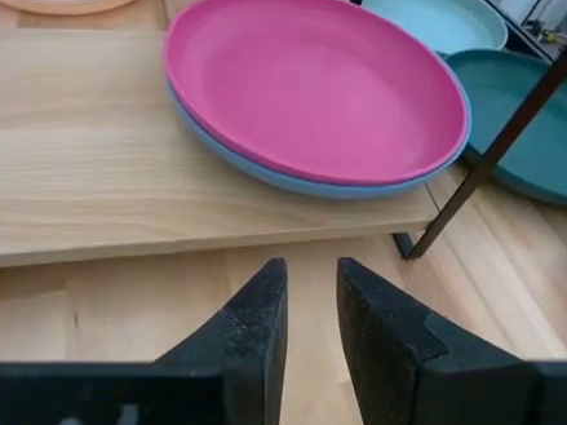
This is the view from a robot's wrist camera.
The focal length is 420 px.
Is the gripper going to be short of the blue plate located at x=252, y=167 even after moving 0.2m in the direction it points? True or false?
false
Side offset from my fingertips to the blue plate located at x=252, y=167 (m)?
left by 0.024m
